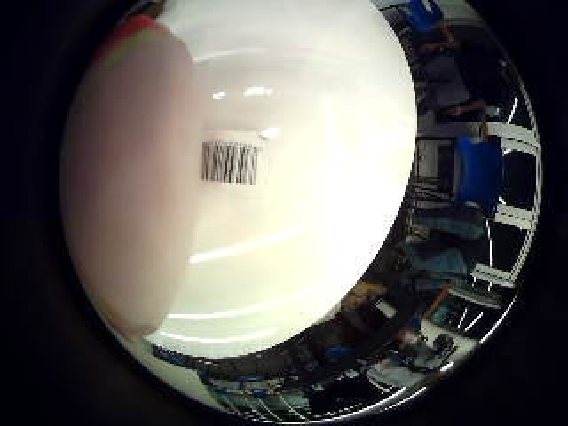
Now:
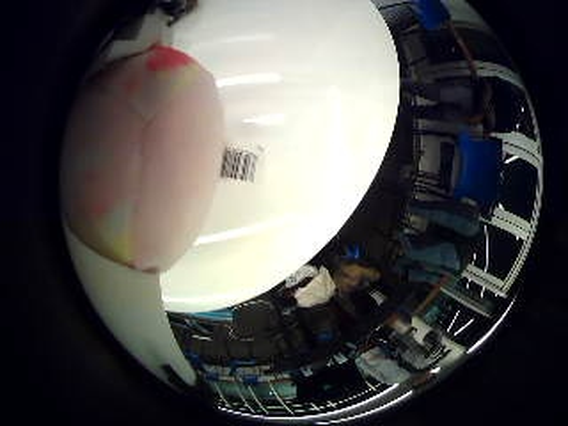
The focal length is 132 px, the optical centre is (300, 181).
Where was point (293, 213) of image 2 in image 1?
[301, 290]
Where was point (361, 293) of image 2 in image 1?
[369, 308]
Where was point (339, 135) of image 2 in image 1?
[361, 184]
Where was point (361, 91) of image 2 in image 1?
[383, 114]
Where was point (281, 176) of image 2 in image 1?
[282, 257]
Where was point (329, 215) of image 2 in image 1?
[344, 279]
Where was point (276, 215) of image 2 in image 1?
[279, 296]
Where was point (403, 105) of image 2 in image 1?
hidden
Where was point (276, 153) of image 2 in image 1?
[271, 229]
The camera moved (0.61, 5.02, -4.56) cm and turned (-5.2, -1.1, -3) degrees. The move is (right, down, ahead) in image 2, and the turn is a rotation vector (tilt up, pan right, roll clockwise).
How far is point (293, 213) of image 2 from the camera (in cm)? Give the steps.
In image 1: (301, 290)
Lens distortion: too large to triangulate
Estimated depth ≈ 15.0 cm
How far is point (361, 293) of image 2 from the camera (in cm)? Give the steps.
In image 1: (369, 308)
Lens distortion: too large to triangulate
Estimated depth ≈ 92.2 cm
